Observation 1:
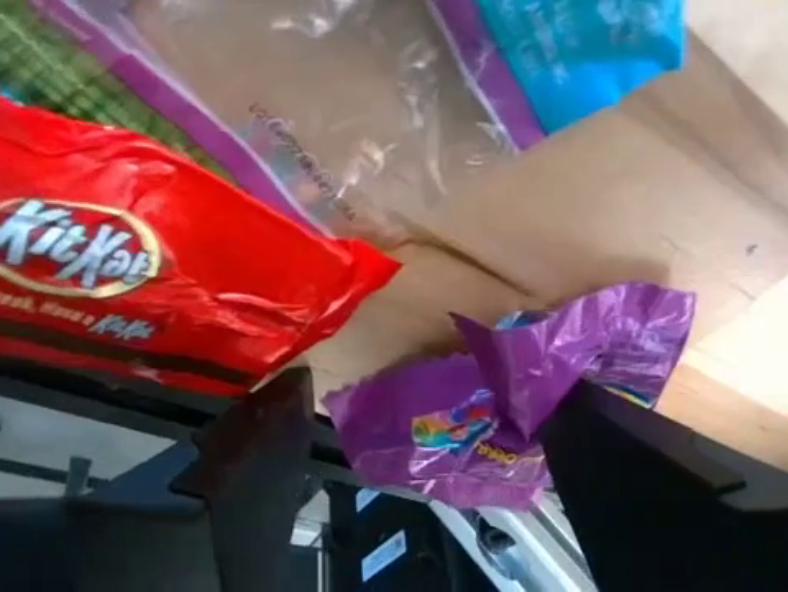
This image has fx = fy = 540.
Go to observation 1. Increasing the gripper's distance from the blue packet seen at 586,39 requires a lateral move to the left.
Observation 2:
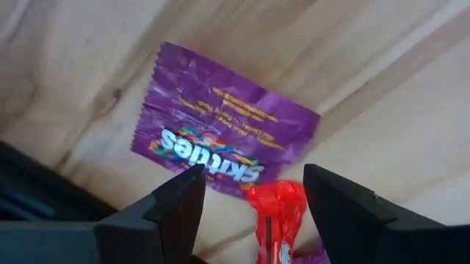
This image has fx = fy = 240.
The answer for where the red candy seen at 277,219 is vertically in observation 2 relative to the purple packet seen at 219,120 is down.
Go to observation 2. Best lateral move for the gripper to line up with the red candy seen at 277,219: right.
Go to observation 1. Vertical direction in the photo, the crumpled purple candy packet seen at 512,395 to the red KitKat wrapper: up.
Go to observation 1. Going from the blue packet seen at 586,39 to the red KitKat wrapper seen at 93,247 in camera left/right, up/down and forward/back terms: 2 inches to the left, 1 inch down and 0 inches forward.
